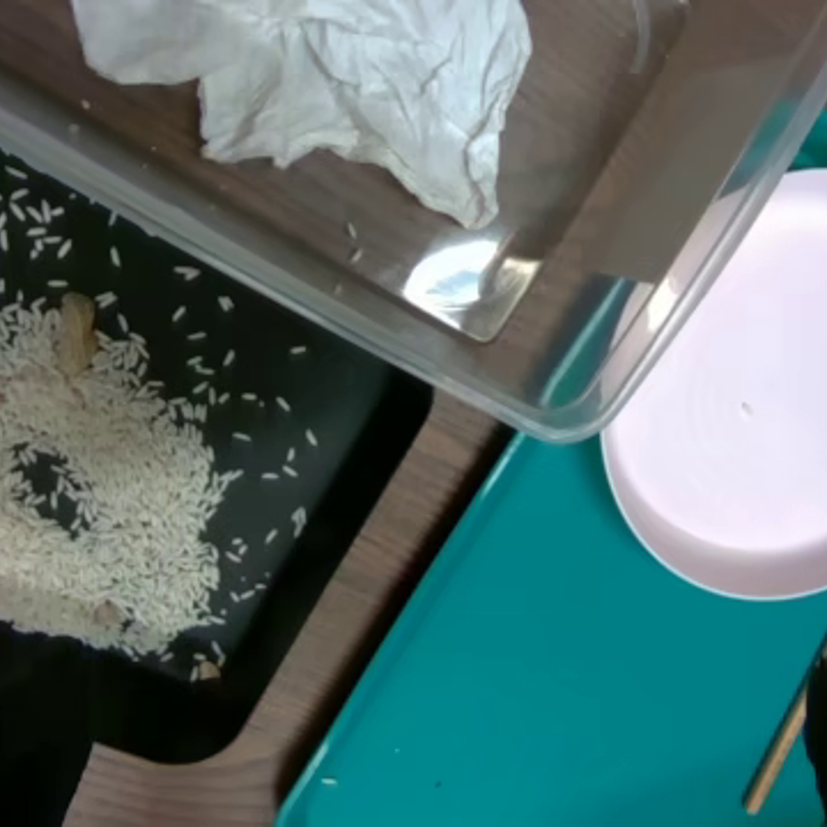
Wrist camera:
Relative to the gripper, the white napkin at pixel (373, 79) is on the left.
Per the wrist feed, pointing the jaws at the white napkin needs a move up.
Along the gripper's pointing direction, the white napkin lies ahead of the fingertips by 21.7 centimeters.
